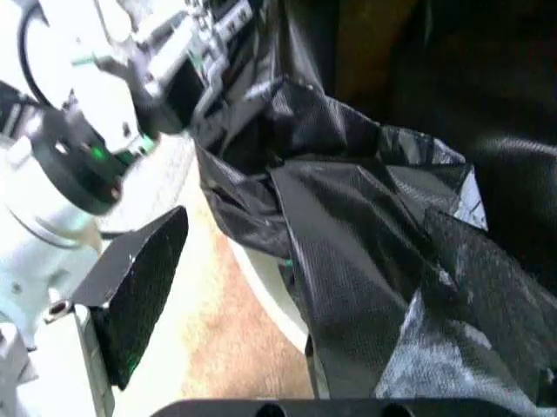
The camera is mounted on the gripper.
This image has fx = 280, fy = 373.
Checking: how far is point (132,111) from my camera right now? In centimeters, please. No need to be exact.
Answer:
Approx. 19 cm
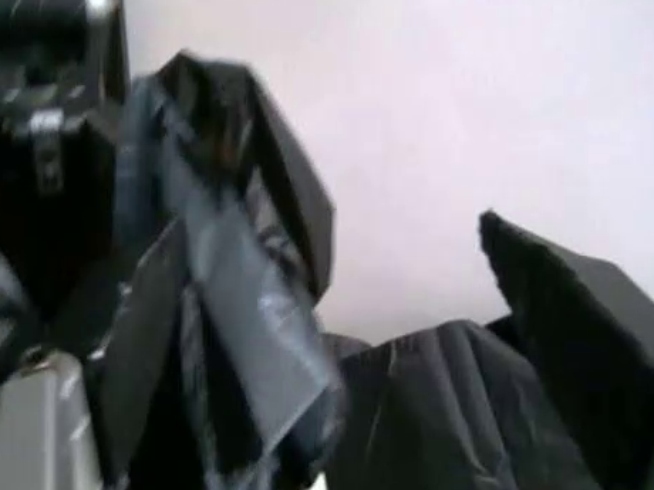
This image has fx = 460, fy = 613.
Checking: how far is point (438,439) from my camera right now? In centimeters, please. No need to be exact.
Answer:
Approx. 37 cm
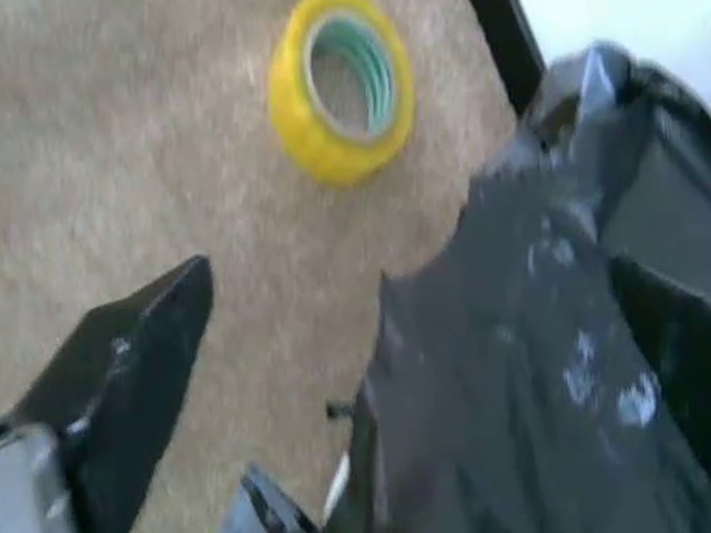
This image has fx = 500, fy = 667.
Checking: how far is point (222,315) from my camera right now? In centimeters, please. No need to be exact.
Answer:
Approx. 38 cm
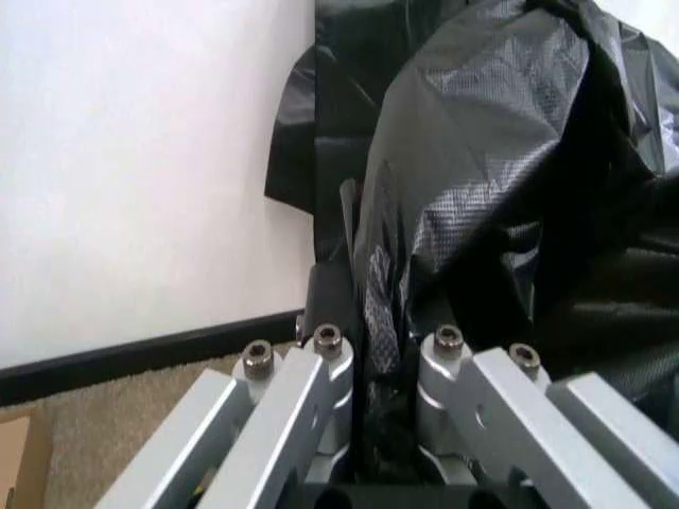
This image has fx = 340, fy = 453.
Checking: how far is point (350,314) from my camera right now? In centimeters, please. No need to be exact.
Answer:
Approx. 10 cm
